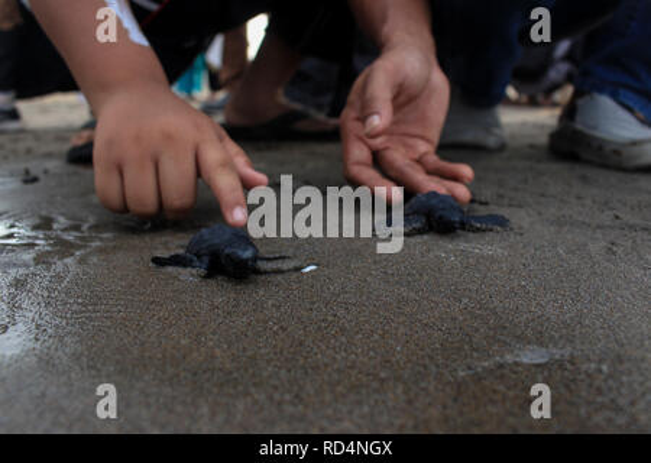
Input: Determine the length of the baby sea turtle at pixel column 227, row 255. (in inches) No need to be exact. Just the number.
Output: 3
